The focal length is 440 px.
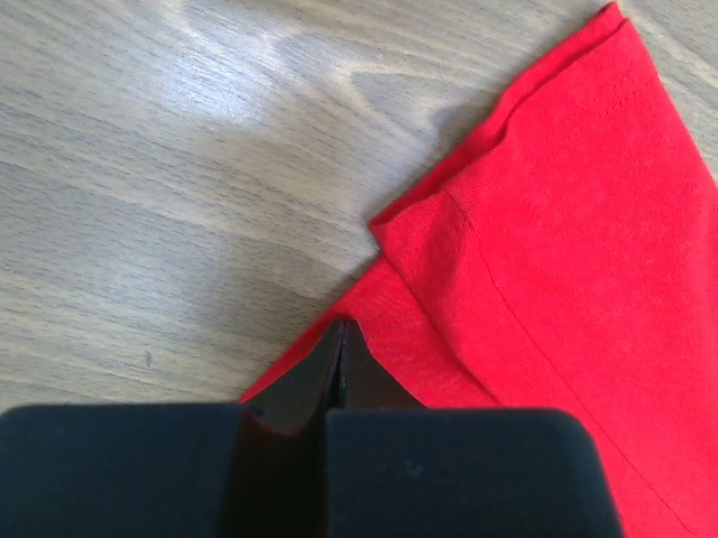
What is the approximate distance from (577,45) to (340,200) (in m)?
0.091

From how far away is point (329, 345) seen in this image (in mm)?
117

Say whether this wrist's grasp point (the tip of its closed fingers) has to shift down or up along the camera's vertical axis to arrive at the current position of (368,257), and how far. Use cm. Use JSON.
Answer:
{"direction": "up", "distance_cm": 2.5}

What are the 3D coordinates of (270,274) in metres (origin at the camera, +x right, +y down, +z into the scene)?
(-0.030, 0.000, 0.144)

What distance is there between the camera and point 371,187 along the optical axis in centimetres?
14.2

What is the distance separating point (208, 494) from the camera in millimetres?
31

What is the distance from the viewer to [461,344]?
0.161 m

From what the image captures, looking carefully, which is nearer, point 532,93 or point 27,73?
point 27,73

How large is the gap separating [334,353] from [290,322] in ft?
0.140

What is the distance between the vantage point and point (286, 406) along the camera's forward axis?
0.077 m

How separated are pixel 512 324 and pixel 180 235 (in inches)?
4.74

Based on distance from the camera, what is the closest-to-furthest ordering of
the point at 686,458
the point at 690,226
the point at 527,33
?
the point at 527,33 → the point at 690,226 → the point at 686,458

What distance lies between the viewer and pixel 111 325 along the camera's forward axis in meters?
0.139

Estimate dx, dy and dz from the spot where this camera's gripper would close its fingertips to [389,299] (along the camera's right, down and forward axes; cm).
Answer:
(1.6, -1.0, 0.3)

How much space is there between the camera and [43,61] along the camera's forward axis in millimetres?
116

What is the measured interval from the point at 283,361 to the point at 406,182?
0.074m

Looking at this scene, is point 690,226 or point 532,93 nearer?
point 532,93

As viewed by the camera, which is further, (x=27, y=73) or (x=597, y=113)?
(x=597, y=113)

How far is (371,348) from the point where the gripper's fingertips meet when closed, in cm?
1.5

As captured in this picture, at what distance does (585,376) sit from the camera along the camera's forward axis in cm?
17.8

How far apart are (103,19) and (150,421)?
0.126 meters

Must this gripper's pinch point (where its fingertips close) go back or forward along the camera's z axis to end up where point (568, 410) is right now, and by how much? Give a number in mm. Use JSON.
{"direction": "forward", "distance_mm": 33}

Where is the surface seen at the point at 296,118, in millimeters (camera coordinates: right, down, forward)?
(-20, -47, 132)

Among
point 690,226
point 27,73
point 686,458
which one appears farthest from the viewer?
point 686,458

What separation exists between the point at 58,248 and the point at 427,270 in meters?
0.115

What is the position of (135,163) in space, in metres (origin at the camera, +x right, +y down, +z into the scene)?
(-0.066, -0.033, 0.127)

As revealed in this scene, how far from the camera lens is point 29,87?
0.117 metres
